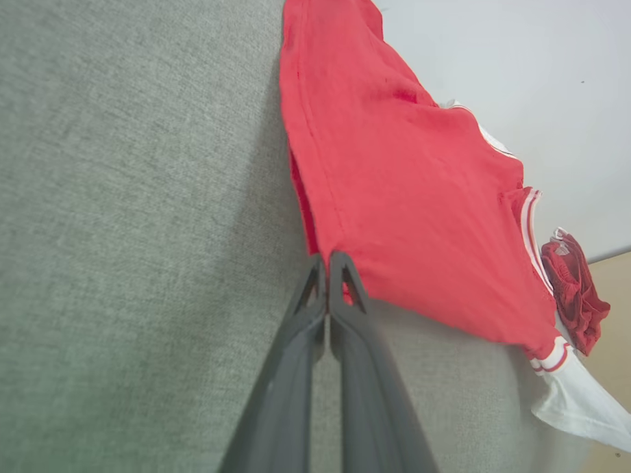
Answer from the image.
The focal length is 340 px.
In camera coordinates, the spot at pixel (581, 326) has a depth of 18.2 in.
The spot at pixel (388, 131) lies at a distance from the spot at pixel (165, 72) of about 5.5 in.
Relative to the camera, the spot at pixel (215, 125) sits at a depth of 5.9 in.
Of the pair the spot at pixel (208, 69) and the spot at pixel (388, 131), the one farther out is the spot at pixel (388, 131).
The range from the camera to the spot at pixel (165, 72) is 5.5 in.
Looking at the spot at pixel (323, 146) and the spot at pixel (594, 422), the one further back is the spot at pixel (594, 422).
